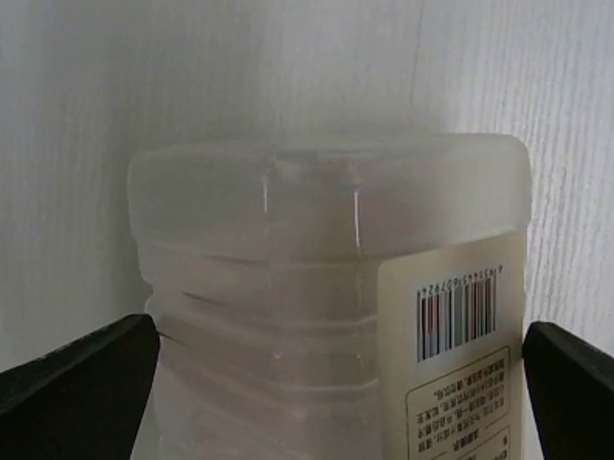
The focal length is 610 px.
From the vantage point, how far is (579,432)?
107 mm

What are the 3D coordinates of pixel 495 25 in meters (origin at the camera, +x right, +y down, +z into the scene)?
(0.058, -0.063, 0.185)

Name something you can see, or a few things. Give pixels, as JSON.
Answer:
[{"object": "bottle", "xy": [318, 398]}]

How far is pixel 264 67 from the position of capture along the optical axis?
19.5 centimetres

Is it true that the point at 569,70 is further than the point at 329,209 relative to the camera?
Yes

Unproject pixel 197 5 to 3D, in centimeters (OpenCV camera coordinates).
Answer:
(-3.3, -6.9, 19.4)

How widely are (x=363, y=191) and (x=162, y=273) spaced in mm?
75

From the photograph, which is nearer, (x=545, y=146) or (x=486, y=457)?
(x=486, y=457)

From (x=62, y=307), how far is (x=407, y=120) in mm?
131

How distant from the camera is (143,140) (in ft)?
0.662

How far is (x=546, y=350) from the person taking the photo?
0.418 feet

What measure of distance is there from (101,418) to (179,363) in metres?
0.051

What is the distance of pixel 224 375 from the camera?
0.157m

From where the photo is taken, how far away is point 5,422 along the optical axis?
91mm

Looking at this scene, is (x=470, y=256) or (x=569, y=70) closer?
(x=470, y=256)

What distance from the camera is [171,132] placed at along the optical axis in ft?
0.658

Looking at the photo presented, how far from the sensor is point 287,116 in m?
0.196

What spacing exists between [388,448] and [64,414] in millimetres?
61
